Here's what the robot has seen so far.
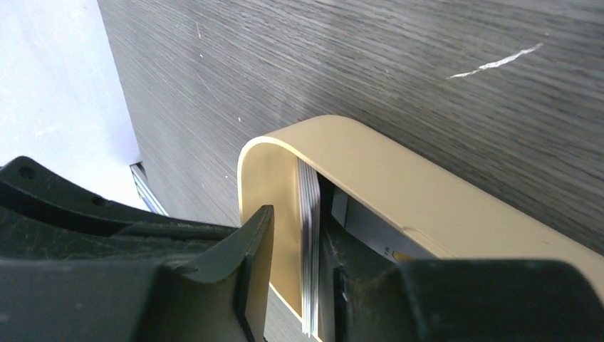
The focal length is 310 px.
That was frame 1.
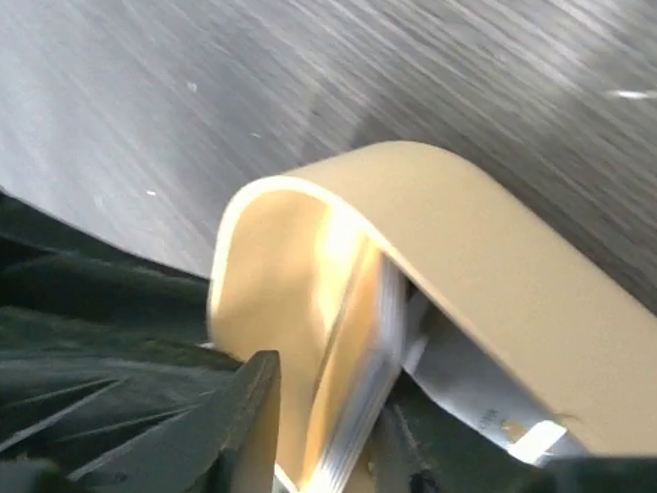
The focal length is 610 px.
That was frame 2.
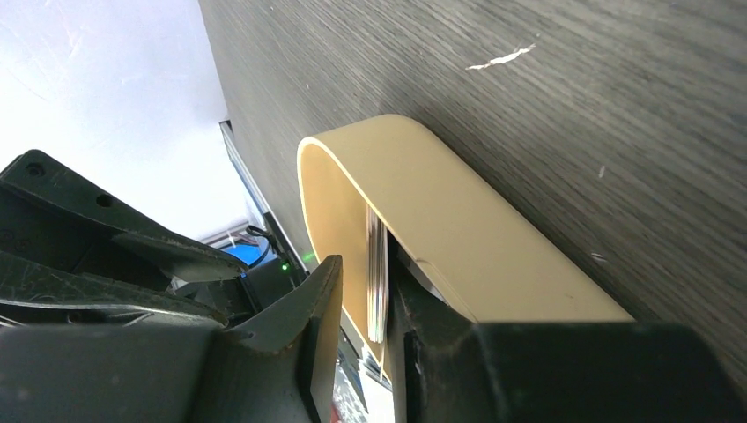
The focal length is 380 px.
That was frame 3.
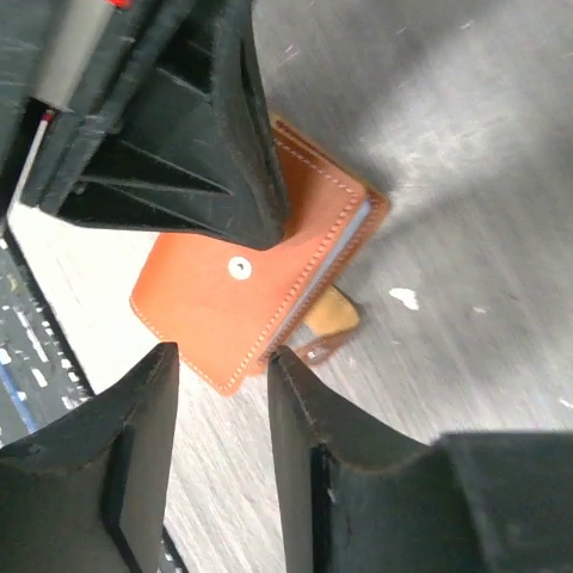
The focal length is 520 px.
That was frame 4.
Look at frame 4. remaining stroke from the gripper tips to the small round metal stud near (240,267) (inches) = 2
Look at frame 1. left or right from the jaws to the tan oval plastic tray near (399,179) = right
